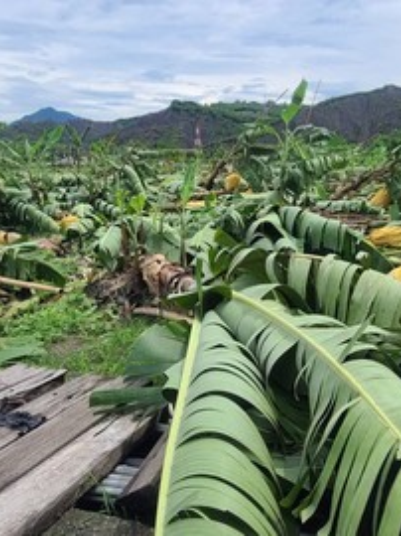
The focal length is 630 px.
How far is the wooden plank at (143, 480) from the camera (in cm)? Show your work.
Endpoints: (162, 434), (144, 519)
True span ≈ 24.6 cm
Span in the image = √((162 − 144)² + (519 − 434)²) = 87 px
Depth = focal length × true span / span in the image = 630 × 24.6 / 87 = 178.1 cm
